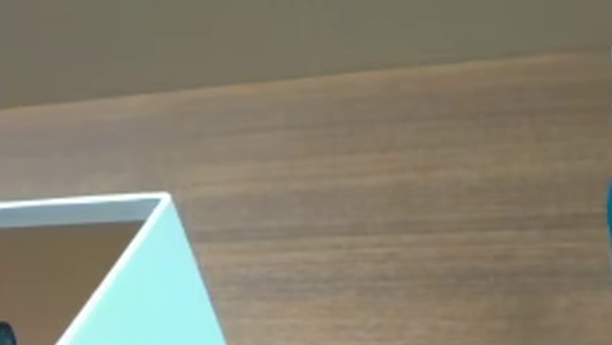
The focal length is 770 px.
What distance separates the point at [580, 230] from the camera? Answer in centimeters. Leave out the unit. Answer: 40.2
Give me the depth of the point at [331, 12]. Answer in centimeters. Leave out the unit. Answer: 62.8
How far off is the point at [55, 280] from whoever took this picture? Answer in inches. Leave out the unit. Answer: 14.7
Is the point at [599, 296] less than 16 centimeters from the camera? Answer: no
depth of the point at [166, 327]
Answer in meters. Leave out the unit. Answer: 0.323
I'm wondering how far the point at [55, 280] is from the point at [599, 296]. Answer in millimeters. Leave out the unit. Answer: 251
